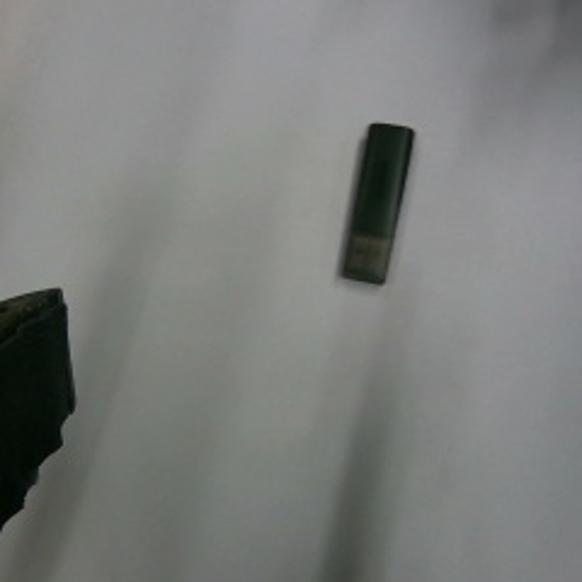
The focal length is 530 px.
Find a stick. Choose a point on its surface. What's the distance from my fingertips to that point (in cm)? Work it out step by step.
Where the fingertips would meet: at (326, 326), depth ≈ 11.4 cm
Stick: at (379, 204), depth ≈ 19.0 cm
Forward = object depth - fingertip depth = 19.0 - 11.4 = 7.6 cm
Right of the fingertips ≈ 2.6 cm
Down from the fingertips ≈ -3.9 cm
Distance = sqrt(forward^2 + right^2 + down^2) = sqrt(7.6^2 + 2.6^2 + (-3.9)^2) = 8.9 cm
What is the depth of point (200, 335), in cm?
19.1
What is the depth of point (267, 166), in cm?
20.8
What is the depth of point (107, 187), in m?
0.211
